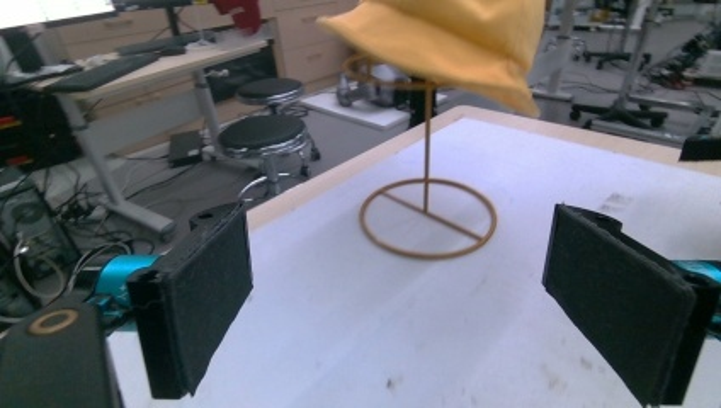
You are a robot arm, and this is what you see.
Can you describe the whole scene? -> A yellow hat hangs on a thin metal stand with a round base, which sits on a white tabletop between two black gripper fingers. Behind it is a cluttered workspace with a desk, round stools, drawers and cables on a grey floor.
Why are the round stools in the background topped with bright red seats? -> The stools' seats are actually black, not bright red.
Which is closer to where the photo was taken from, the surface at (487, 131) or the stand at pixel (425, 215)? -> the stand at pixel (425, 215)
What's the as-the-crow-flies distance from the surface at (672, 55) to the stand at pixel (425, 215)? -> 3.559 m
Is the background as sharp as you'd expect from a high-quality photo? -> No, the background looks somewhat soft and grainy.
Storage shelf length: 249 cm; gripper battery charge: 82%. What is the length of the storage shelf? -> The storage shelf is 249 cm long.
